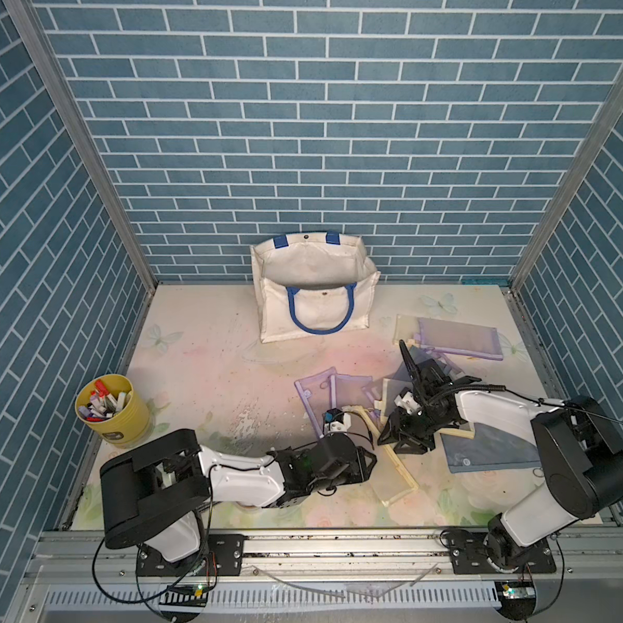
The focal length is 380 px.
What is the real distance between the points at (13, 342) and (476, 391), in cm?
83.9
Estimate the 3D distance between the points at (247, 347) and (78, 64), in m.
0.733
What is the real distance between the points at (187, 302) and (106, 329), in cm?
25.1
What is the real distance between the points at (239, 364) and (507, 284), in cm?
90.7
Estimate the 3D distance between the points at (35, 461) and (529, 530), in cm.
91.0
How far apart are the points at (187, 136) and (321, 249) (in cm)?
42.9
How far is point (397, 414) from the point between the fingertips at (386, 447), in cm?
10.9
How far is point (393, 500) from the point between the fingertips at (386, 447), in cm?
12.2
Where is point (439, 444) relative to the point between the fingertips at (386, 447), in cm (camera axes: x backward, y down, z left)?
-2.4, 0.2, -13.2
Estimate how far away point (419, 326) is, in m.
1.117
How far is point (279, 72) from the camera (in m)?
0.800
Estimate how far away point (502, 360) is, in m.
1.042
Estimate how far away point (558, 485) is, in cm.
48.4
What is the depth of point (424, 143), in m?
0.916
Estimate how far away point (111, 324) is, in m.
1.050
